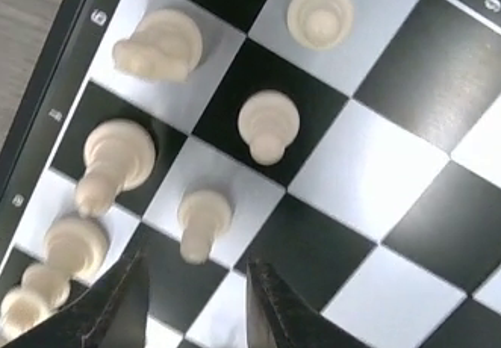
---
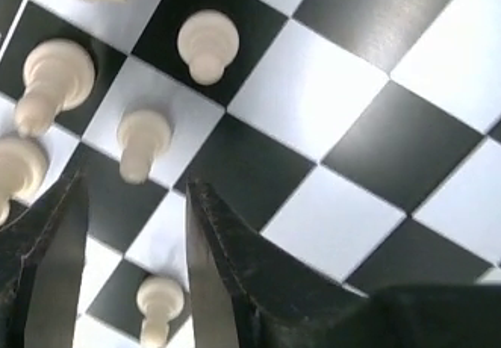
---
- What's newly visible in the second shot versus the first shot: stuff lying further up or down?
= down
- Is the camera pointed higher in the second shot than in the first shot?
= no
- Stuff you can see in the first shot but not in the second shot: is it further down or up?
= up
